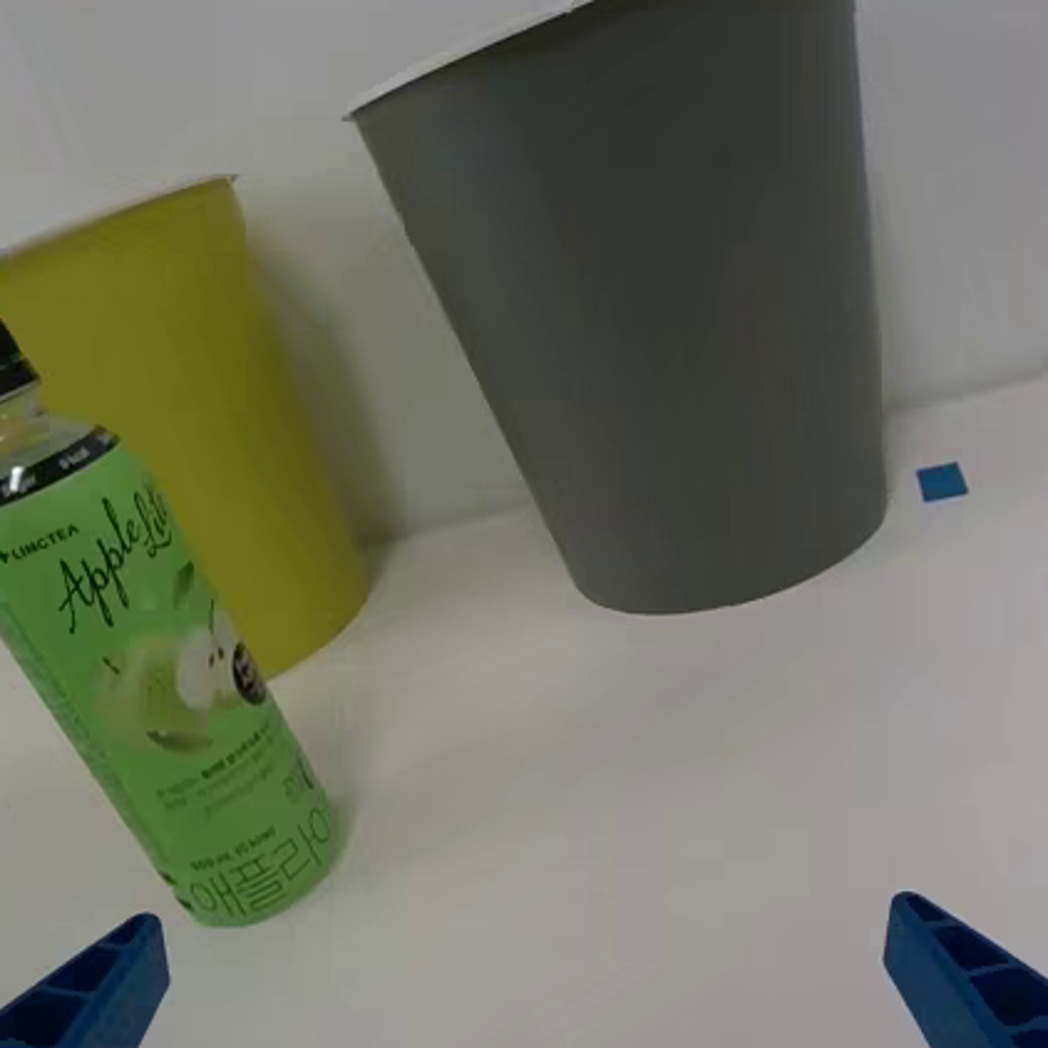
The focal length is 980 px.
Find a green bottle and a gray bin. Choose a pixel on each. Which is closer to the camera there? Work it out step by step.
Green bottle: pixel (70, 552), depth ≈ 27.3 cm
Gray bin: pixel (661, 254), depth ≈ 34.2 cm
Comparison: 27.3 < 34.2
Closer: green bottle
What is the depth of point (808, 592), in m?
0.409
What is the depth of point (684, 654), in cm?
39.8
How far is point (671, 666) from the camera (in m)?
0.394
